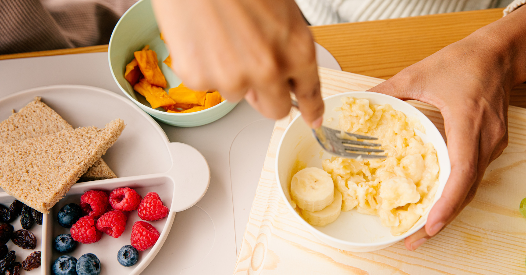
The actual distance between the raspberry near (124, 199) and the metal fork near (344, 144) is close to 17.7 cm.
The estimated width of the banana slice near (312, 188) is 3.1 cm.
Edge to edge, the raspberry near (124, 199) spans 1.9 cm.
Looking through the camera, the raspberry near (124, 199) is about 28.1 cm away.
